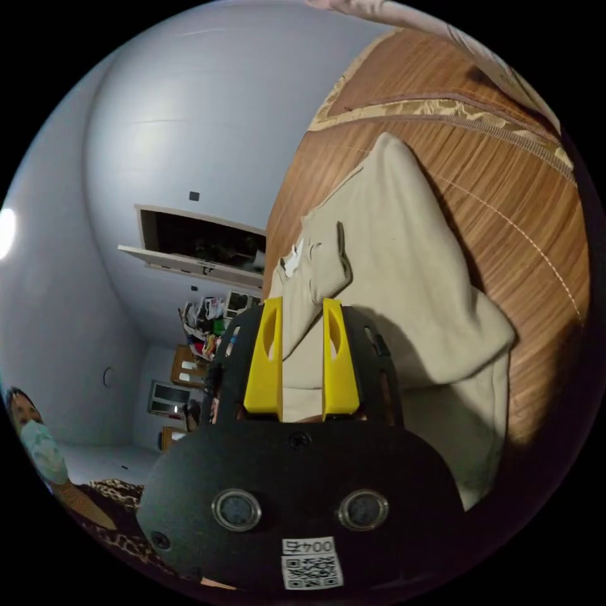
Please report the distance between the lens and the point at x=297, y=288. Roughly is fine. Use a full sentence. The estimated depth of the point at x=297, y=288 from the camera is 38 cm.
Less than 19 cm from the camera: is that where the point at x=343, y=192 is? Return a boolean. false
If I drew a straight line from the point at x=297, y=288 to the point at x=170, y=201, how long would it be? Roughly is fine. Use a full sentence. From the point at x=297, y=288 to the point at x=170, y=201 it is 209 cm.
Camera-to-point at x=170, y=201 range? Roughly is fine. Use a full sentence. Seen from the camera, the point at x=170, y=201 lies at a depth of 139 cm.
